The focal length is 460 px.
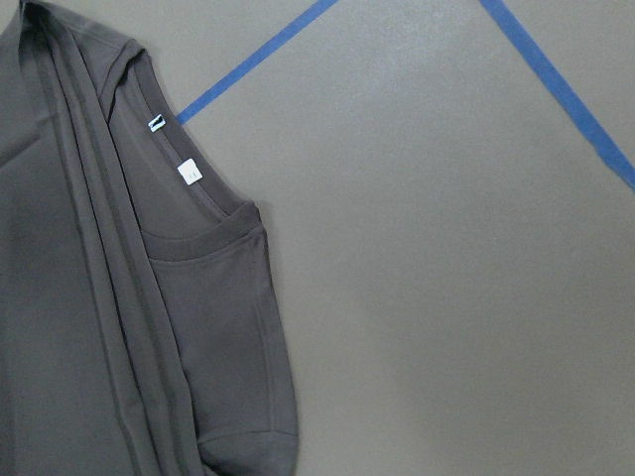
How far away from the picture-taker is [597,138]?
248 millimetres

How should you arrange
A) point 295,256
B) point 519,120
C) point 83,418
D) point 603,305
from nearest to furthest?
point 603,305 → point 519,120 → point 295,256 → point 83,418

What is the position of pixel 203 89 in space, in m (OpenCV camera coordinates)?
(-0.087, -0.111, 0.346)

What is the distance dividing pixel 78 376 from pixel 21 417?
7.2 cm

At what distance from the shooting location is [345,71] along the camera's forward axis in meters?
0.307

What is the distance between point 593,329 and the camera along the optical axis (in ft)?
0.781

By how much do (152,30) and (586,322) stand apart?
1.226 feet

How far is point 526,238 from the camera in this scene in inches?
10.04

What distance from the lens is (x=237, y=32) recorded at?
342 mm

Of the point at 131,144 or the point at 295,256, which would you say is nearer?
the point at 295,256

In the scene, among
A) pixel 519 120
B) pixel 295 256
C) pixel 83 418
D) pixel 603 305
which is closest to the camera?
pixel 603 305

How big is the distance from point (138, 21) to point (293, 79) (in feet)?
0.528

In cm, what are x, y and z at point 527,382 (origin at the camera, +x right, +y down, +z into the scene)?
(11.2, 7.8, 24.6)

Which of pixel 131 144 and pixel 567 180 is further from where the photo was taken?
pixel 131 144

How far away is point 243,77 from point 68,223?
19.1 centimetres

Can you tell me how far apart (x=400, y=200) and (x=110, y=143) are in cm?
24.4

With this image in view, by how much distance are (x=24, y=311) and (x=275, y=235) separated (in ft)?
0.792

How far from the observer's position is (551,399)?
24.1 cm

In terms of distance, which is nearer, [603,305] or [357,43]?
[603,305]

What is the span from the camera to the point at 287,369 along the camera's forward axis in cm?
29.6

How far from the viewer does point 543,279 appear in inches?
9.82

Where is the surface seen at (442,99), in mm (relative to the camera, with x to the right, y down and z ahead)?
(76, -84, 281)

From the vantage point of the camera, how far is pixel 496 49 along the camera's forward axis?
0.894 ft
